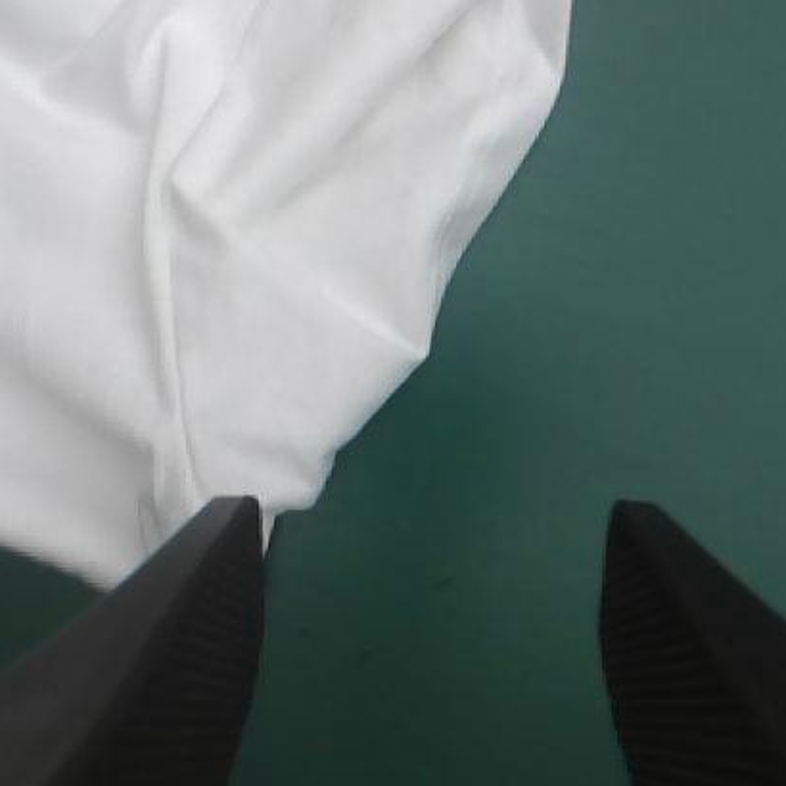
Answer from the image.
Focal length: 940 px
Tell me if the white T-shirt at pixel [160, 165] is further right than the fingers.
No.
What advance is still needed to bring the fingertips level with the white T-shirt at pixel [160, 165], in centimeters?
16.9 cm or so.
